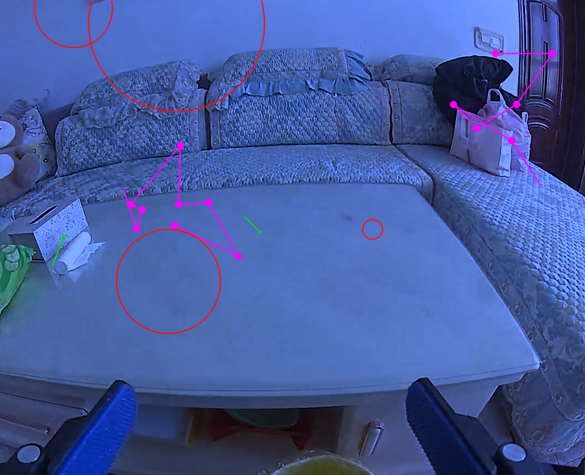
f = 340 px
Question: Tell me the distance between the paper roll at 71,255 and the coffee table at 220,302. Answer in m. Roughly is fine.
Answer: 0.39

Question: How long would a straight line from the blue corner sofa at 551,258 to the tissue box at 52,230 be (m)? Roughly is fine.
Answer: 1.27

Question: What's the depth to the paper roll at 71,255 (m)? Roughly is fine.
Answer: 0.62

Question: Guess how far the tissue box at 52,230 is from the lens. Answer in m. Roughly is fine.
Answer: 0.67

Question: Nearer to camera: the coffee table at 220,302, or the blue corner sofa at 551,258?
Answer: coffee table

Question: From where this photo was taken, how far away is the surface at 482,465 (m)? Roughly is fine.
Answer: 0.06

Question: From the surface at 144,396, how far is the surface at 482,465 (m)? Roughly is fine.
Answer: 0.42

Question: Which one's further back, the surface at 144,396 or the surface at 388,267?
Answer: surface at 388,267

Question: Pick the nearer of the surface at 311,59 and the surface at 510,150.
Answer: surface at 510,150

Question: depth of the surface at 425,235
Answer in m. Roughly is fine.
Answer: 0.70

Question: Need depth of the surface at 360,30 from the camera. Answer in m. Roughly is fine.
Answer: 1.76

